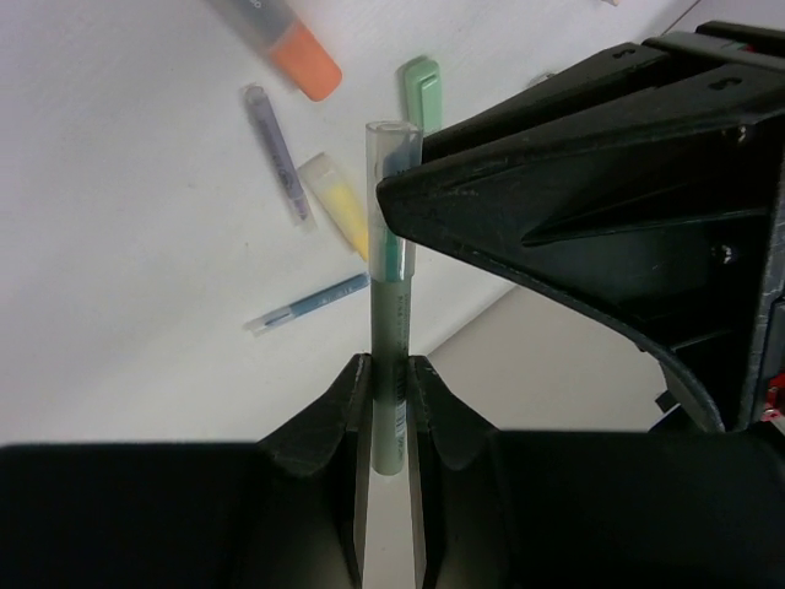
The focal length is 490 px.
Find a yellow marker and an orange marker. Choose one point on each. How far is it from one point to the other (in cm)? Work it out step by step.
Yellow marker: pixel (317, 172), depth ≈ 32.7 cm
Orange marker: pixel (292, 48), depth ≈ 23.6 cm
Offset across the image ≈ 3.9 cm
Depth offset = 32.7 - 23.6 = 9.1 cm
Distance = sqrt(offset across the image^2 + depth offset^2) = sqrt(3.9^2 + 9.1^2) = 9.9 cm
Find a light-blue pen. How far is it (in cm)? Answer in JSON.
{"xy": [314, 301], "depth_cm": 43.3}
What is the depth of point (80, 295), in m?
0.297
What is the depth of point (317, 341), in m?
0.499
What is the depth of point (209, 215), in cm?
30.6
